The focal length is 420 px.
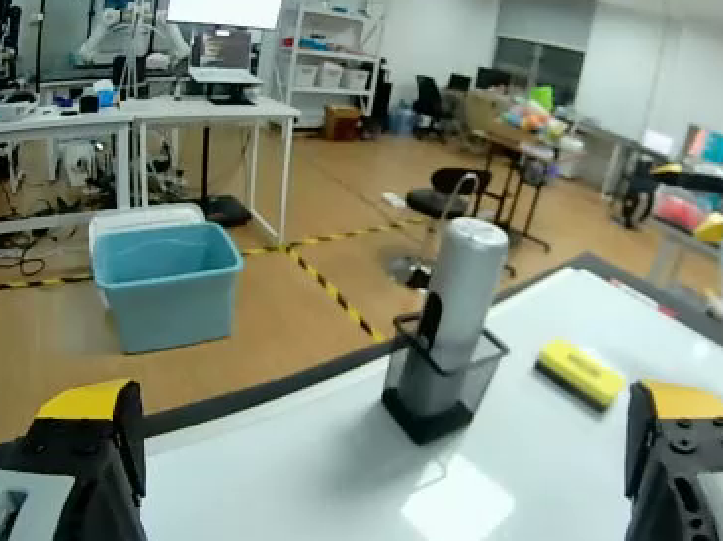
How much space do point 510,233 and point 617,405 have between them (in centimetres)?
266.6

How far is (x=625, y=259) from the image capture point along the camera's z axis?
2897mm

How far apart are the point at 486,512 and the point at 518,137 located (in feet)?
6.97

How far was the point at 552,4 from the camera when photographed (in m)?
4.41

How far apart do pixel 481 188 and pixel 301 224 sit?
116.4cm

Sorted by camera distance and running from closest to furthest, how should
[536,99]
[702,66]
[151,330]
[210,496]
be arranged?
1. [210,496]
2. [151,330]
3. [536,99]
4. [702,66]

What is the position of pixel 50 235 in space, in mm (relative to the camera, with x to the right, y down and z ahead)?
(-1756, -117, 1879)

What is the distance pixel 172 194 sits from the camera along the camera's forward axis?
8.375 feet

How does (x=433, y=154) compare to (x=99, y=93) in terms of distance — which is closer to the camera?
(x=99, y=93)

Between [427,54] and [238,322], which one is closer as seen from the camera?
[238,322]

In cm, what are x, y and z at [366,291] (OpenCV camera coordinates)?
(2.3, 10.2, 204.3)

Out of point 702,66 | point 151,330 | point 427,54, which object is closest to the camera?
point 151,330

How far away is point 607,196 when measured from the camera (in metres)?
4.55

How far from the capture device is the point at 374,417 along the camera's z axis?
38.1cm

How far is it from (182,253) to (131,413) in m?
1.67

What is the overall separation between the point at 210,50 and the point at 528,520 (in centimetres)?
229.9

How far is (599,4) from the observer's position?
3.92 m

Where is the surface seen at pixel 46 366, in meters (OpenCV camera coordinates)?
(-1.150, 0.398, 1.188)

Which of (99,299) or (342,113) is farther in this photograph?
(342,113)

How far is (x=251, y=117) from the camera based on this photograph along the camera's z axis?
5.604 feet

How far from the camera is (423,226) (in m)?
2.85

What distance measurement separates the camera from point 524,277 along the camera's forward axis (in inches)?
94.96

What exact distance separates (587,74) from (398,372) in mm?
5585
